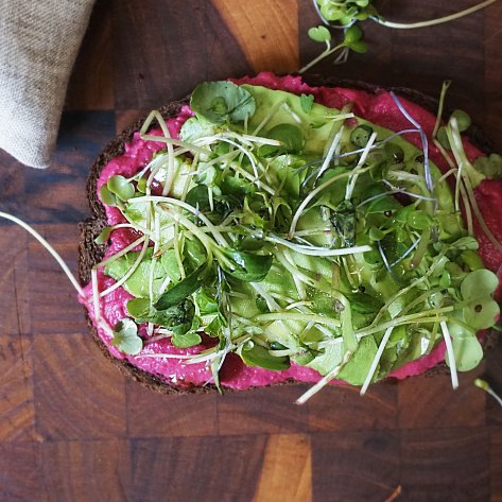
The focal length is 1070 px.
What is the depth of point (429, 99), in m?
0.331
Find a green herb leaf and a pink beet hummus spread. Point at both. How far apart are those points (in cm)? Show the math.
Green herb leaf: at (223, 102), depth ≈ 30.3 cm
Pink beet hummus spread: at (232, 362), depth ≈ 32.0 cm
Offset in the image plane ≈ 7.6 cm
Depth offset = 32.0 - 30.3 = 1.7 cm
Distance = √(offset in the image plane² + depth offset²) = √(7.6² + 1.7²) = 7.8 cm
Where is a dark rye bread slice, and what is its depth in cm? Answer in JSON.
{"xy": [100, 222], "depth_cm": 32.5}
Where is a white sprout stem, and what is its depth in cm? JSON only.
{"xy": [438, 19], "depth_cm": 33.9}
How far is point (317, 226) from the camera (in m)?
0.300
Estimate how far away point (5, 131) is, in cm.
31.9
